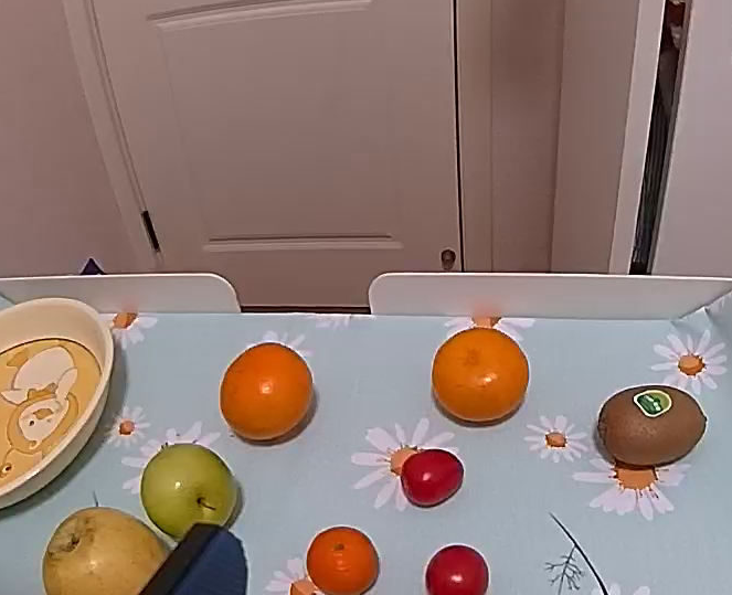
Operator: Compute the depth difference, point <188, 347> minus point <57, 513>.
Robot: Point <188, 347> sits 0.098 m further back.
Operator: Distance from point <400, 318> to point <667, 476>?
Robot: Just about 0.209 m.
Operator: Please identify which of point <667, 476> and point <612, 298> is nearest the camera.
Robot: Should be point <667, 476>.
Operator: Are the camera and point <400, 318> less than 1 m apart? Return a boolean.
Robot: True
